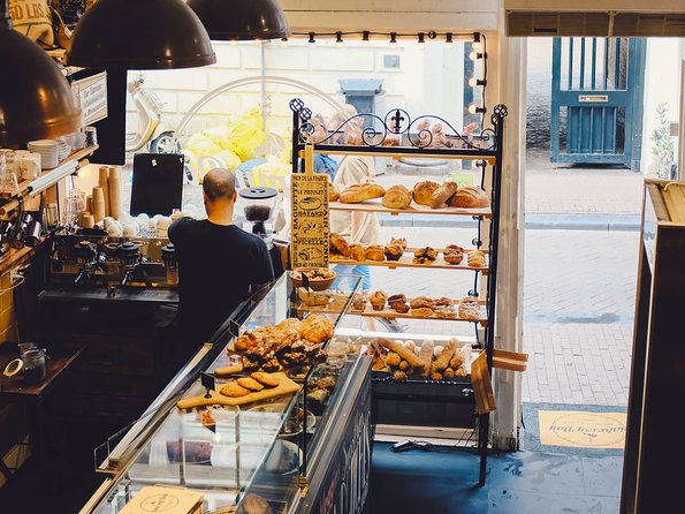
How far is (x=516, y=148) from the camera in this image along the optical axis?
6.11 meters

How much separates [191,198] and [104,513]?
4.30 m

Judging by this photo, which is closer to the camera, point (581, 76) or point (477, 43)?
point (477, 43)

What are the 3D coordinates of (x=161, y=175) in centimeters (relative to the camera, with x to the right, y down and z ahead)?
(-119, -54, 687)

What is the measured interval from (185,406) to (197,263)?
197 centimetres

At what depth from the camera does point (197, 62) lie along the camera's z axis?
305cm

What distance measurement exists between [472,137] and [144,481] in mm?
3282

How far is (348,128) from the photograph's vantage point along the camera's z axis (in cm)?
612

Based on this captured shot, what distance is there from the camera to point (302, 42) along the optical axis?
261 inches

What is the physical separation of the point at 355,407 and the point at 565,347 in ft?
13.7

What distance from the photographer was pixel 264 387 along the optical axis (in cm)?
384

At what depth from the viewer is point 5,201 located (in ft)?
17.6

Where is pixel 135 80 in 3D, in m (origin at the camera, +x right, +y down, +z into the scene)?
(-1.41, -1.20, 7.07)

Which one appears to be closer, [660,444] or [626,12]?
[660,444]

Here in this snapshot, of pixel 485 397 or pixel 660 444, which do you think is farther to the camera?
pixel 485 397

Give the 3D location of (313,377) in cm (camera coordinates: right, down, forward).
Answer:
(-12, 50, 430)

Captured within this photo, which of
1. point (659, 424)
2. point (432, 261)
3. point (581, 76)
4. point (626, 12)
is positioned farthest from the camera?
point (581, 76)

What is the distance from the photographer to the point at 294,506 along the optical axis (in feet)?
12.0

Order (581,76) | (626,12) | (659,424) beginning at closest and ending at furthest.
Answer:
(659,424) < (626,12) < (581,76)

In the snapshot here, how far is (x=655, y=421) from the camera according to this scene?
132 inches

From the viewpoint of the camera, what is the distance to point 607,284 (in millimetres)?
9815

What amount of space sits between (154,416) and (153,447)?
258mm

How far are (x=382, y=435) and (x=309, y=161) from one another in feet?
6.12
